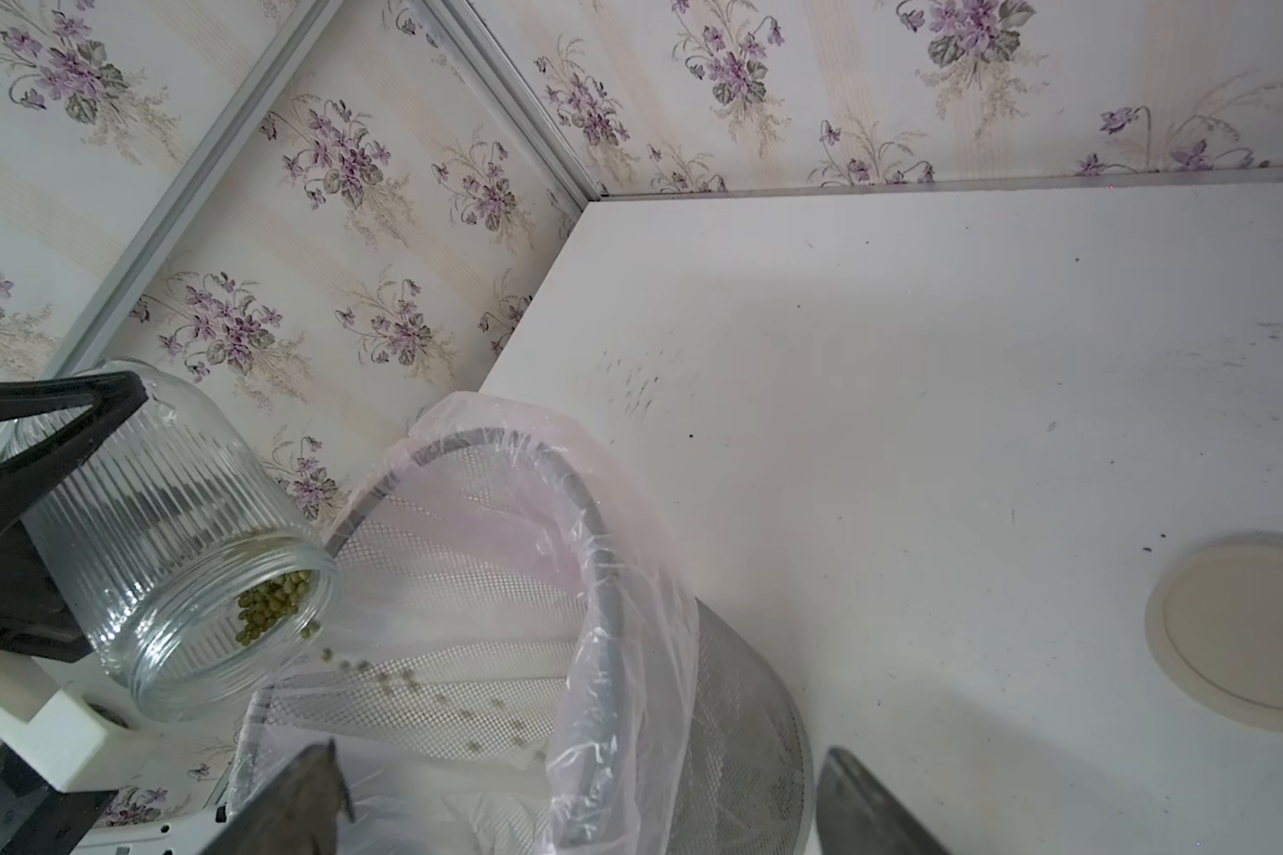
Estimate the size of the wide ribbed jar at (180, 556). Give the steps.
Real span ≈ 10.5 cm
Edges: (104, 442), (262, 679)
Span in the image = sqrt((262 - 104)^2 + (679 - 442)^2) = 285 px
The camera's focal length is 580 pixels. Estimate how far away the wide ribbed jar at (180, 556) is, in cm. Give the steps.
Distance = focal length * real span / span in the image = 580 * 10.5 / 285 = 21.4 cm
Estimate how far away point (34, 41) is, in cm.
50.4
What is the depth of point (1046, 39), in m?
0.418
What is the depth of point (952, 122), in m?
0.497
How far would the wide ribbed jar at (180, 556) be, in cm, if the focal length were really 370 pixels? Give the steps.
Distance = focal length * real span / span in the image = 370 * 10.5 / 285 = 13.6 cm
